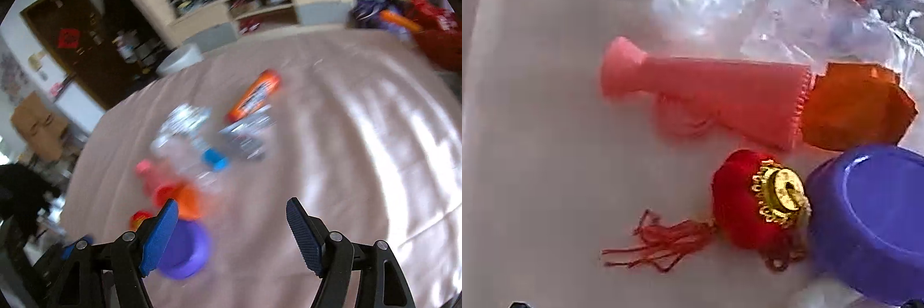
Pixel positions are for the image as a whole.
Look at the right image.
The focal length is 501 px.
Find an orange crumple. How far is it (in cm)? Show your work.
Pixel: (853, 105)
Opposite edges: (802, 107), (916, 107)
Span in the image = 916 − 802 = 114 px
True span ≈ 4.6 cm
Distance = focal length × true span / span in the image = 501 × 4.6 / 114 = 20.2 cm
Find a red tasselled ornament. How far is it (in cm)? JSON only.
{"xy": [760, 199], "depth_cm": 16.8}
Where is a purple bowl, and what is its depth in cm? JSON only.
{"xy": [891, 224], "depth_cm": 16.9}
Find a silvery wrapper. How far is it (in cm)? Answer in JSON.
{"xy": [914, 12], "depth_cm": 25.6}
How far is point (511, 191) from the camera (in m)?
0.20
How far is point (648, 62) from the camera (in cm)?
21.5
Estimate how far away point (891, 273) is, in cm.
16.0
